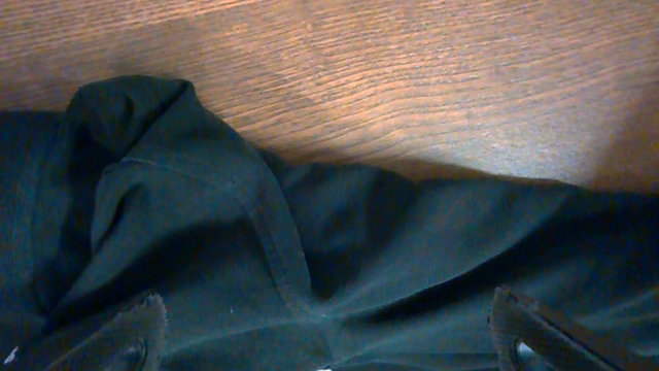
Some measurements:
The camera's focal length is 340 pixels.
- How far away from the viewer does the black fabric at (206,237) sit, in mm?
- 159 millimeters or so.
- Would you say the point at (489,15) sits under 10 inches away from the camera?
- Yes.
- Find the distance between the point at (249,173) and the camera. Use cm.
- The camera is 15.5 centimeters from the point at (249,173).
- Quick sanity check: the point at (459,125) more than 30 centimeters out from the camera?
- No.
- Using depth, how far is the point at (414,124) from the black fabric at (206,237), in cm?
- My estimate is 13.4 centimeters.
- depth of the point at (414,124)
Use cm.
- About 20.4 centimeters from the camera.
